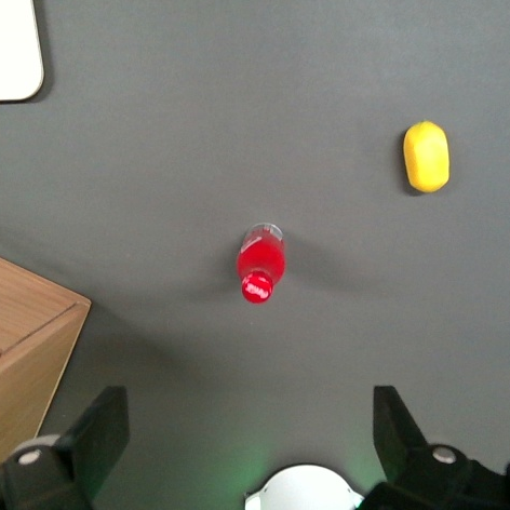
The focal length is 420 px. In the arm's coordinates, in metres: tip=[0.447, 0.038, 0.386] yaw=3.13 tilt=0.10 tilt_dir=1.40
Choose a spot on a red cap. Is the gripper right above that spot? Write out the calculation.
Red cap: at (256, 284)
Spot straight below the gripper: (268, 235)
Gap right in the picture ≈ -0.009 m
Gap up in the picture ≈ -0.024 m
Picture right, in the arm's axes = (cos(yaw), sin(yaw)) = (cos(3.13), sin(3.13)) = (-1.000, 0.012)
Picture up, in the arm's axes = (-sin(yaw), cos(yaw)) = (-0.012, -1.000)
Move = gap right * picture right + gap up * picture up = -0.009 * (-1.000, 0.012) + (-0.024) * (-0.012, -1.000) = (0.009, 0.024) m
New position = tip + move = (0.447, 0.038) + (0.009, 0.024) = (0.456, 0.062) m
Length of the move = sqrt(0.009^2 + 0.024^2) = 0.026 m
Lined up (within 0.02 m)? 0.026 >= 0.02, so no
